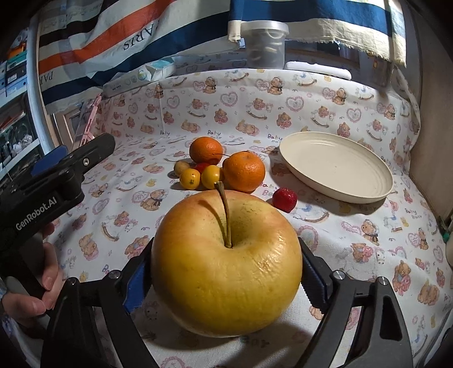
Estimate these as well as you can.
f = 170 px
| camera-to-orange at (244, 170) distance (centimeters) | 19 |
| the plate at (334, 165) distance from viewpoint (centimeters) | 24 |
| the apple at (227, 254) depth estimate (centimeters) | 7 |
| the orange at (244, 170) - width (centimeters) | 5 |
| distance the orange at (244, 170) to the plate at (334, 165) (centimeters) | 16 |
